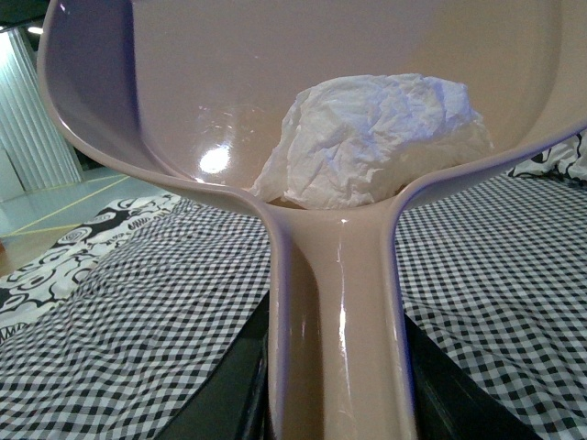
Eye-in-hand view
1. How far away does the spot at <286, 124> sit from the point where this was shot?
Approx. 5.3 inches.
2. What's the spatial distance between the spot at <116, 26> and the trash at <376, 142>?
Approx. 6.5 inches.
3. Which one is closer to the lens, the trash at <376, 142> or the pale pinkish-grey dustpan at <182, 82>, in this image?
The trash.
